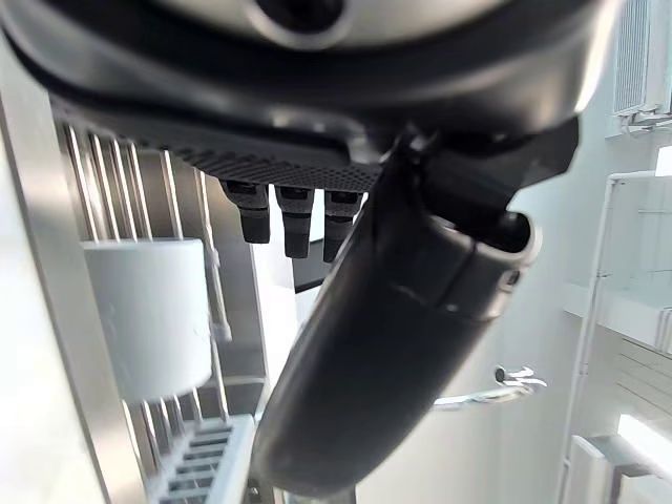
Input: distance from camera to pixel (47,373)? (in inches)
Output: 5.4 inches
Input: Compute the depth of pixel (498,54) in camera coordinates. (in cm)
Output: 4.1 centimeters
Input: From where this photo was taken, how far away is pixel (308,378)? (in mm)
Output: 70 millimeters
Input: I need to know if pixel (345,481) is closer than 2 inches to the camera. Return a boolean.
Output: False
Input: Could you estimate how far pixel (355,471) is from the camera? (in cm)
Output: 8.1 centimeters
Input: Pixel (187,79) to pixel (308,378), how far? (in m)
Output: 0.058 meters
